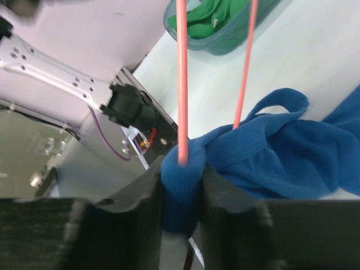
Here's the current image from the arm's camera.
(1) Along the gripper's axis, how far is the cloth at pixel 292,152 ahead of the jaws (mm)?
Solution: Approx. 101 mm.
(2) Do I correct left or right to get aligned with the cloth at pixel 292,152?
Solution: I'm going with right.
